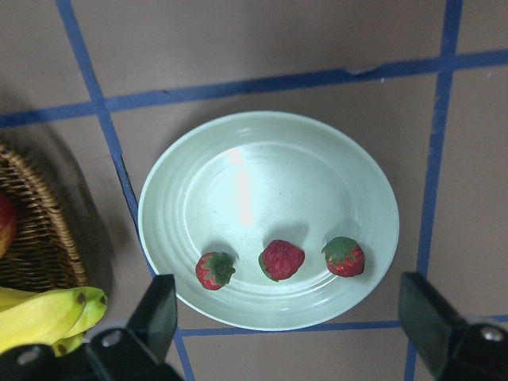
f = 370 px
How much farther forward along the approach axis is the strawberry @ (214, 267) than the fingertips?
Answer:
about 0.128 m
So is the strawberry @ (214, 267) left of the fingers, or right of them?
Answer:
left
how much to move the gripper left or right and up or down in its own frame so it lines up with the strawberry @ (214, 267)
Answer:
0.051 m to the left, 0.051 m down
